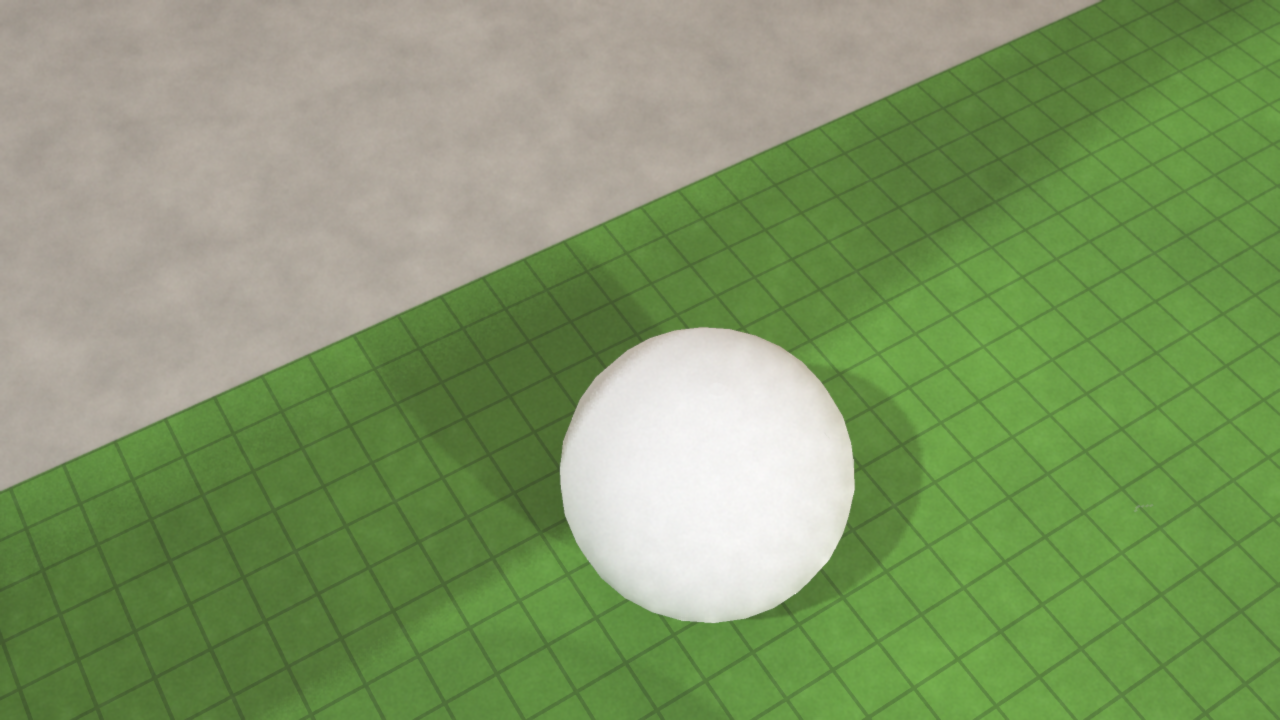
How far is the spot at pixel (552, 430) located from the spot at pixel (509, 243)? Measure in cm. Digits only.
96

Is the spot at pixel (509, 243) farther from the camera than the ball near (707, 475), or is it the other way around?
spot at pixel (509, 243)

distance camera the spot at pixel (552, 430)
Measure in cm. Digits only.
24

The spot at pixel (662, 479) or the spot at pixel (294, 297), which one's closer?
spot at pixel (662, 479)

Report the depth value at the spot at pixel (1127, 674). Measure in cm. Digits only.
22

